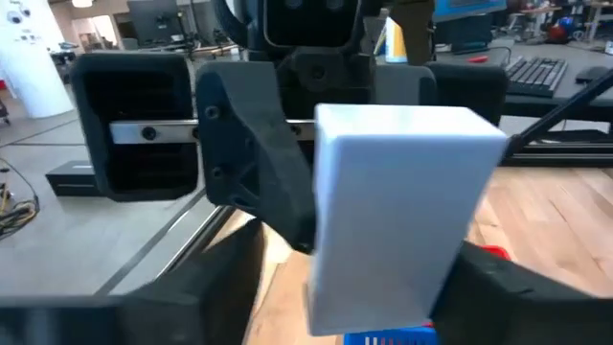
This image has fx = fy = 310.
Point [300, 285] appears at a camera distance of 407 mm.
The distance between the camera and point [486, 70] comes out to 146 mm.
Taking depth into account, point [47, 27] and point [465, 250] are 6486 mm apart.
The estimated depth of point [8, 142] from the camera is 3955 mm.
The z-distance from the camera to point [47, 27] is 4650 mm.
Of the two, point [325, 226] and point [184, 259], the farther is point [184, 259].
The camera sees point [465, 250] at a depth of 79 mm.
A straight line from point [300, 285] to point [486, 70] would be 339 mm long.
